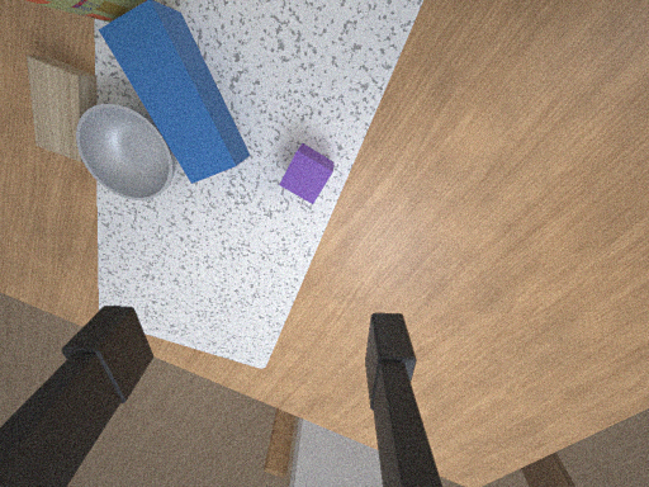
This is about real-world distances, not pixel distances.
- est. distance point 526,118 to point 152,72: 31.2 cm
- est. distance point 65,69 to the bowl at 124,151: 7.4 cm
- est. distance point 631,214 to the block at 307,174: 32.9 cm
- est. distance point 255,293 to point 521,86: 34.6 cm
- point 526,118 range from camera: 25.8 cm
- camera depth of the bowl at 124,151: 28.9 cm
